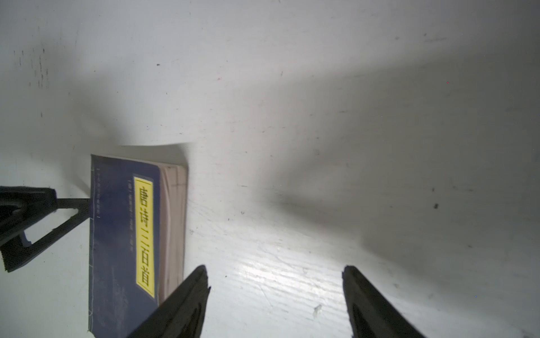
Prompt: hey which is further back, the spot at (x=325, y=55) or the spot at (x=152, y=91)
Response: The spot at (x=152, y=91) is the farther one.

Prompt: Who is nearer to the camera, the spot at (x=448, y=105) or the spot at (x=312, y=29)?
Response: The spot at (x=448, y=105), it seems.

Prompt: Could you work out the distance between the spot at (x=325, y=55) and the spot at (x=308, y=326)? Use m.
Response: That's roughly 0.163 m.

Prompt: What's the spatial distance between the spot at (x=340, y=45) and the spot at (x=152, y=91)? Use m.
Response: Looks like 0.158 m.

